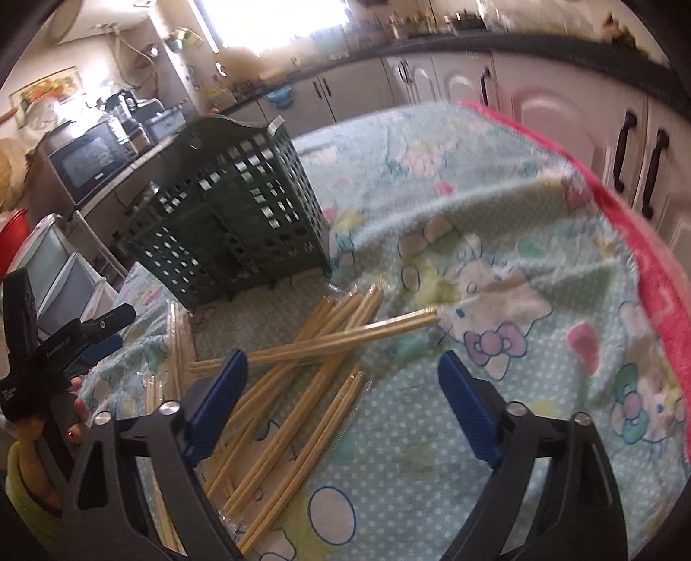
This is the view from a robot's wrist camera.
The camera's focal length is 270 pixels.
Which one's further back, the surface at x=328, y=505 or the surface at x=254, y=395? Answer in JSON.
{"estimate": "surface at x=254, y=395"}
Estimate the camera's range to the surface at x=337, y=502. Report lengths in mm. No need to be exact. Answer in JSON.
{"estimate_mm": 104}
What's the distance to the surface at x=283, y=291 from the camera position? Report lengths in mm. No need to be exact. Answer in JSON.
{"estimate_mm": 228}
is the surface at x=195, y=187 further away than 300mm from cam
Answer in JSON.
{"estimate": false}
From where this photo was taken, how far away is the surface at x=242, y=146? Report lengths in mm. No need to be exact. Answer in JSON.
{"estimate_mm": 209}
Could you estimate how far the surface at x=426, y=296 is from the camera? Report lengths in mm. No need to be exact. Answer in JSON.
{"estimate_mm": 176}
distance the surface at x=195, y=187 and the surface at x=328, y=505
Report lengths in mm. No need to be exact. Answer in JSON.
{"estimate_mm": 283}
